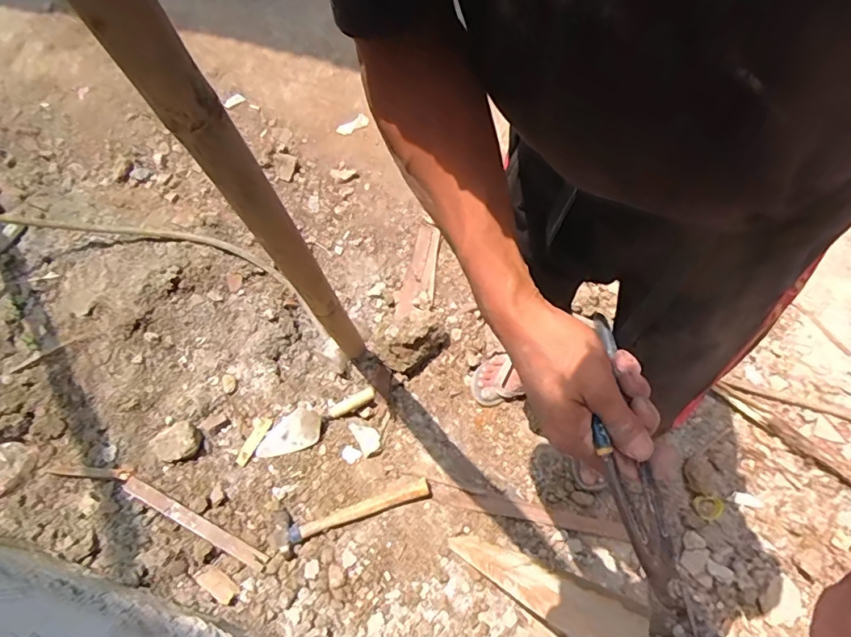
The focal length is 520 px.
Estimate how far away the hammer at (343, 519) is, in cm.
109.9
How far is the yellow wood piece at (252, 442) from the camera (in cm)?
123.9
